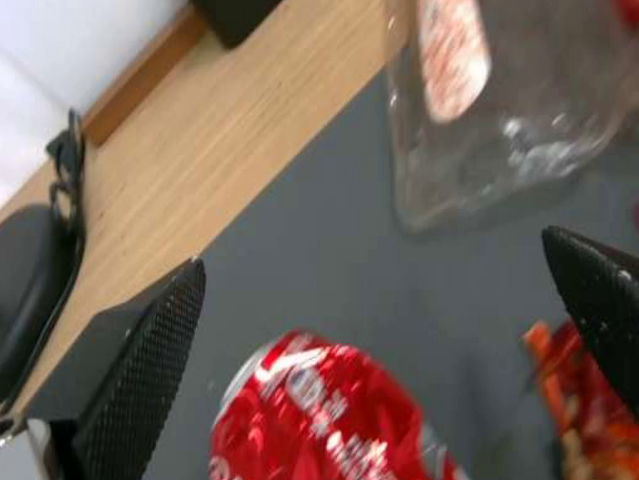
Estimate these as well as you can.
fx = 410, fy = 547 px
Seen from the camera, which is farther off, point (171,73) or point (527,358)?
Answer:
Point (171,73)
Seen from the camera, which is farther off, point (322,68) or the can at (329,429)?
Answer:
Point (322,68)
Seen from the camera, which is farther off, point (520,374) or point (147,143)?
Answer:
Point (147,143)
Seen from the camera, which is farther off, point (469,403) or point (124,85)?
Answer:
Point (124,85)
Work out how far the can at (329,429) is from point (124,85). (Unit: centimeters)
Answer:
36.3 cm
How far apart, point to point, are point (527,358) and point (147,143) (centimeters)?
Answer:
36.3 cm
